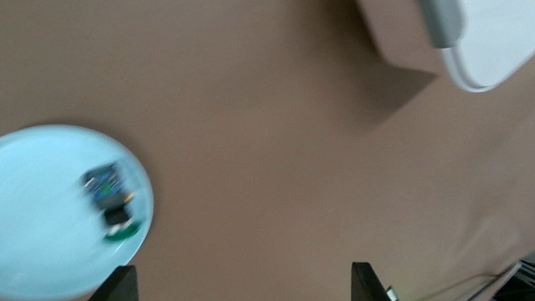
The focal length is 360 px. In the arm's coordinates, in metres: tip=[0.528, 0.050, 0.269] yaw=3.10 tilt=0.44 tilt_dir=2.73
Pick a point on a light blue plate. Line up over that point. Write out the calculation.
Light blue plate: at (38, 250)
Where the gripper would land: (162, 135)
Error right in the picture ≈ -0.137 m
Error up in the picture ≈ -0.105 m
Picture right, in the arm's axes = (cos(yaw), sin(yaw)) = (cos(3.10), sin(3.10)) = (-0.999, 0.042)
Picture up, in the arm's axes = (-sin(yaw), cos(yaw)) = (-0.042, -0.999)
Move = error right · picture right + error up · picture up = -0.137 · (-0.999, 0.042) + (-0.105) · (-0.042, -0.999) = (0.141, 0.099) m
Goal = tip + move = (0.528, 0.050) + (0.141, 0.099) = (0.669, 0.149) m
Length of the move = √(0.141² + 0.099²) = 0.172 m
Lined up to begin with (within 0.02 m)? 0.172 ≥ 0.02, so no
